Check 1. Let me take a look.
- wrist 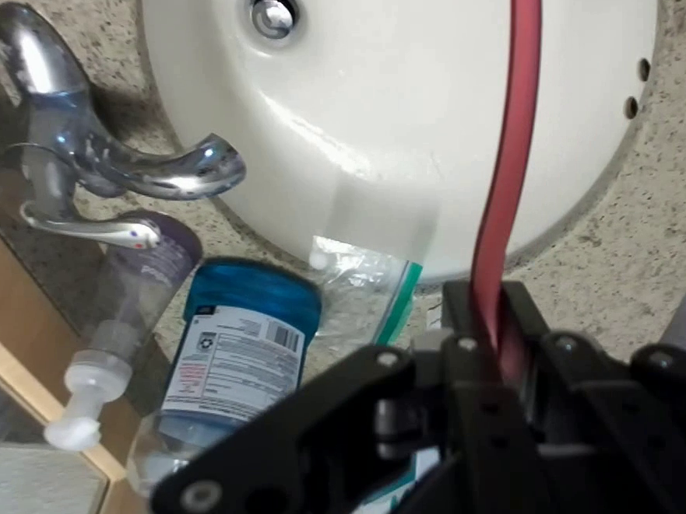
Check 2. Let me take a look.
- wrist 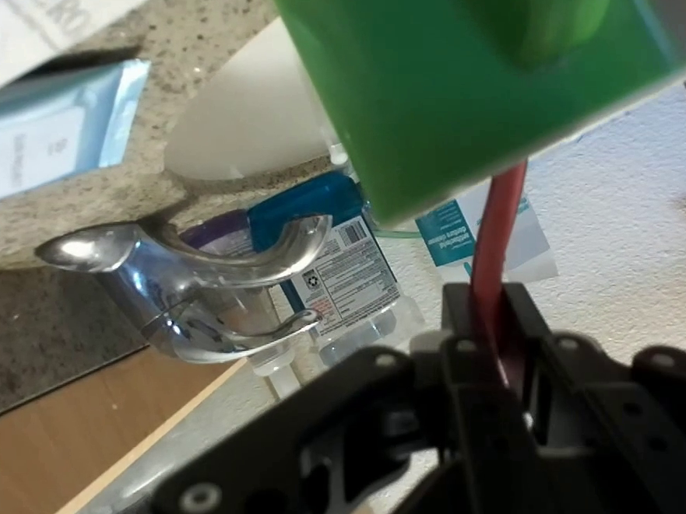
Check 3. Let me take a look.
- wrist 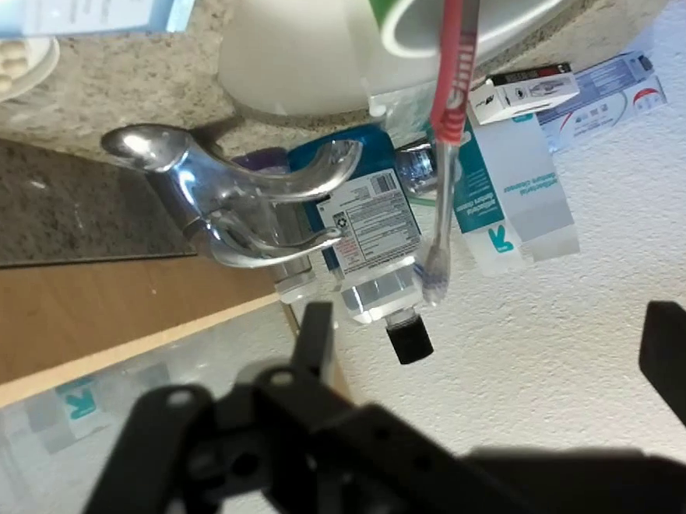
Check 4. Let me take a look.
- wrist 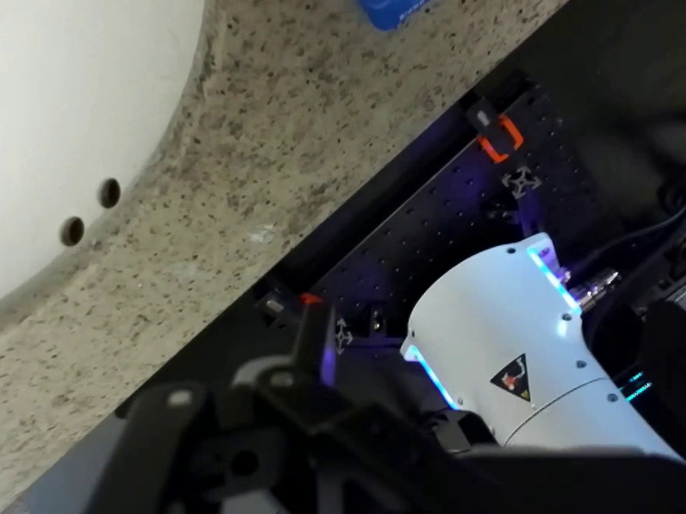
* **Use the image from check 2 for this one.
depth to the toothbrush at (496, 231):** 141 mm
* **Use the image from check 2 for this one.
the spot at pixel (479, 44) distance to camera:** 101 mm
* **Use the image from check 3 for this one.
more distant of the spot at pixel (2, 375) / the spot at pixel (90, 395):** The spot at pixel (90, 395)
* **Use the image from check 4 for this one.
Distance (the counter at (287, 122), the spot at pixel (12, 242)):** 159 mm
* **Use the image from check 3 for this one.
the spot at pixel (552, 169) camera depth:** 737 mm
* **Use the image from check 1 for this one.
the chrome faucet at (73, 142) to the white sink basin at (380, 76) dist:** 259 mm
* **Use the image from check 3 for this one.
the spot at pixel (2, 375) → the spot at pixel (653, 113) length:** 888 mm
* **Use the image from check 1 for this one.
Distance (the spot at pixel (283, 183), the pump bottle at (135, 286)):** 167 mm
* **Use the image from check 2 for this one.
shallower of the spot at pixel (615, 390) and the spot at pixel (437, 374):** The spot at pixel (615, 390)
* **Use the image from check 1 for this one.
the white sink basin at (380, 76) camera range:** 510 mm
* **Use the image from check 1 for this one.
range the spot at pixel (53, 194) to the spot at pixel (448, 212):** 351 mm
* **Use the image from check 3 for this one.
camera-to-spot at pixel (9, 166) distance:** 338 mm
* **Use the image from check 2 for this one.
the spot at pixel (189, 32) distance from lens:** 186 mm
